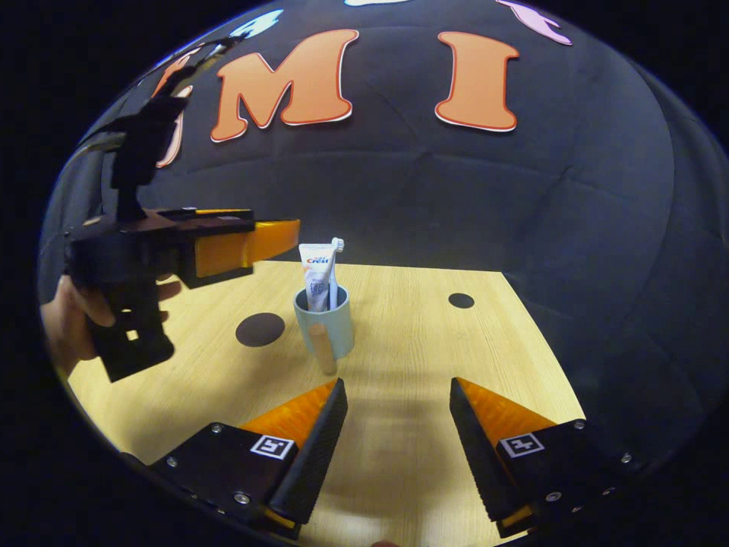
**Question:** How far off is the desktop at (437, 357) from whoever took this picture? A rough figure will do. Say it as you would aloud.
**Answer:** Thirty-one centimetres

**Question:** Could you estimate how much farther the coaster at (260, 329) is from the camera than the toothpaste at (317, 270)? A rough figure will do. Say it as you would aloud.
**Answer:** Seven centimetres

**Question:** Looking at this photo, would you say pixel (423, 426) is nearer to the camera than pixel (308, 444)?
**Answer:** No

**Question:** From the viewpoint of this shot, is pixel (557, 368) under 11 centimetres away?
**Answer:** No

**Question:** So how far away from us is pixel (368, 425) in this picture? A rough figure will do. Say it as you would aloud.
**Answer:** Twenty-two centimetres

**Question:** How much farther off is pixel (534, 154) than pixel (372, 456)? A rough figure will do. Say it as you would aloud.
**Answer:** Fourteen centimetres

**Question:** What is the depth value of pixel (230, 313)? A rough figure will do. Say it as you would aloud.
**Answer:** Forty-two centimetres

